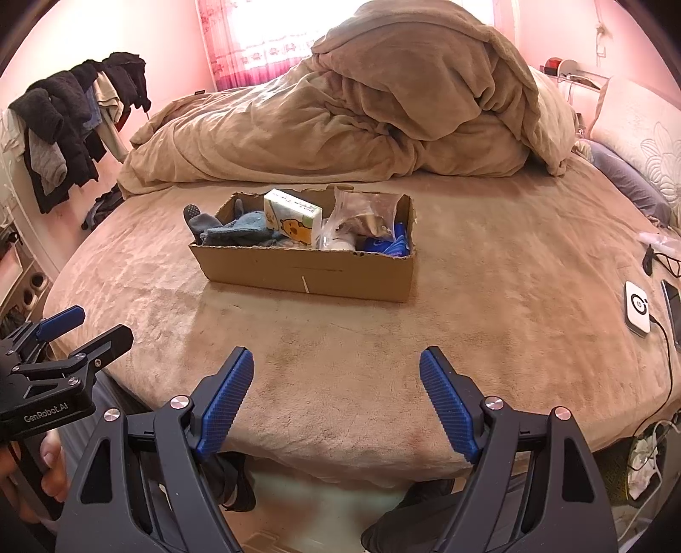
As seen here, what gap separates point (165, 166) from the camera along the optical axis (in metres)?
0.582

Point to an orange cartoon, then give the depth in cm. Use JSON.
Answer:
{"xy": [294, 217], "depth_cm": 26.4}

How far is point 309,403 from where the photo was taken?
0.224 meters

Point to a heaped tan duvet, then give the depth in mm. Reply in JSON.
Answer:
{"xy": [362, 115], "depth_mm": 457}

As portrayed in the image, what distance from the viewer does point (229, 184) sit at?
0.557 m

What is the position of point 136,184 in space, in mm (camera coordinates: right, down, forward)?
(-686, -326, 665)

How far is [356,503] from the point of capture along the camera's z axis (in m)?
0.471

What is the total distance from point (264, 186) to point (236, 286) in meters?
0.287

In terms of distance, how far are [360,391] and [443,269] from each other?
0.177 metres

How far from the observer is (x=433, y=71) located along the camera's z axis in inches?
11.06

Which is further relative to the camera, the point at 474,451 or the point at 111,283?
the point at 111,283

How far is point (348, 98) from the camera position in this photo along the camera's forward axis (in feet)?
1.405

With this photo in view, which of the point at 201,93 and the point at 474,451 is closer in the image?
the point at 474,451

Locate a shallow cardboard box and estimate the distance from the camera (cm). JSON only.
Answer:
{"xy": [307, 272], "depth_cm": 26.8}

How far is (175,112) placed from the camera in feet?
2.200

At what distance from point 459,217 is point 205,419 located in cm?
41.4

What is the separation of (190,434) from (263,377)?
0.608 ft

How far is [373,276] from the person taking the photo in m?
0.254

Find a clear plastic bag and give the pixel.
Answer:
(362, 217)

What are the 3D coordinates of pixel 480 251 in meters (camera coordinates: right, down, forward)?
(0.196, -0.039, 0.318)

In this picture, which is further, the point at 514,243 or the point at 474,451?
the point at 514,243
